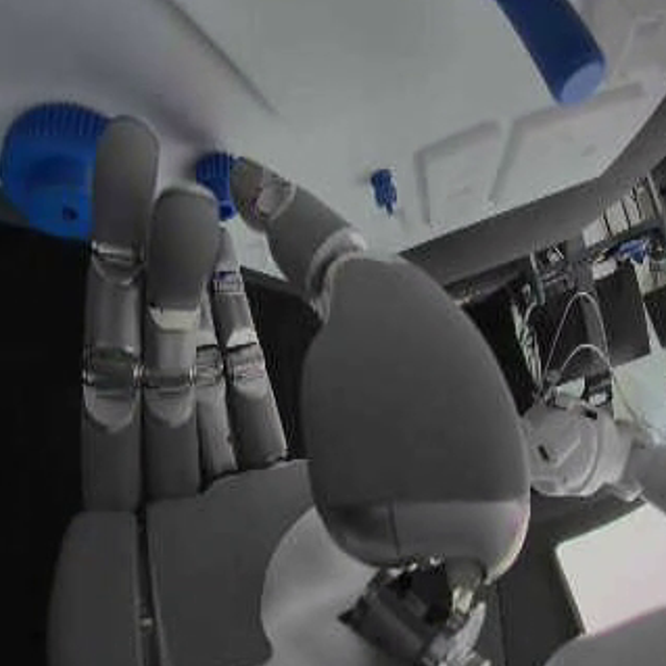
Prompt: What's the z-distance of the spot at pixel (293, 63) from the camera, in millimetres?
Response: about 74 mm

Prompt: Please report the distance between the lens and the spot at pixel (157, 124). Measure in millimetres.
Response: about 79 mm

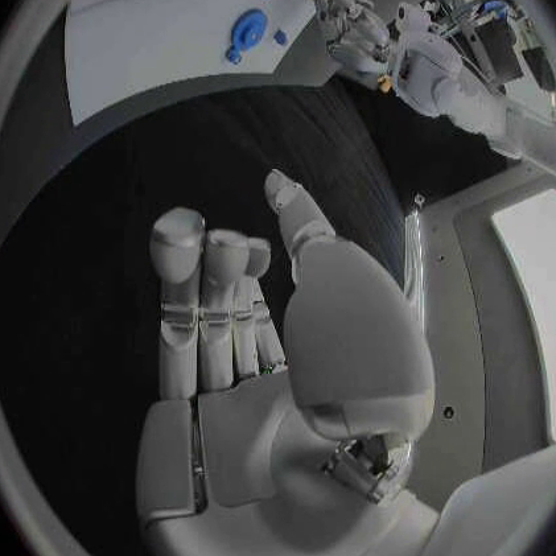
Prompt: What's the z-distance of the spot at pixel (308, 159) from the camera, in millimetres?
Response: about 1028 mm

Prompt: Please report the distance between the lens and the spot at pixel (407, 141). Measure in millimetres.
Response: about 1916 mm

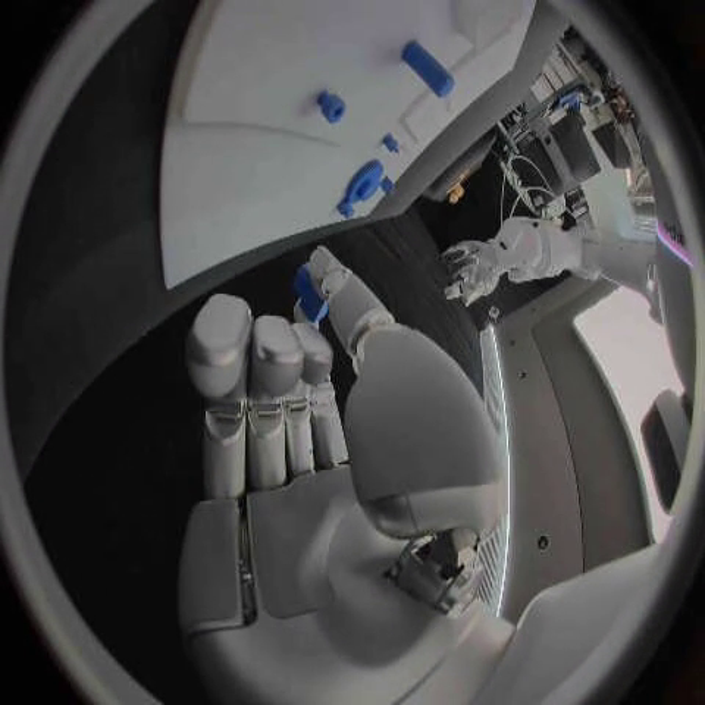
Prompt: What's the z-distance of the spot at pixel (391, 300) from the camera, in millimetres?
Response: about 1183 mm

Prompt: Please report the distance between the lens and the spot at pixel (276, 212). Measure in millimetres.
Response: about 166 mm

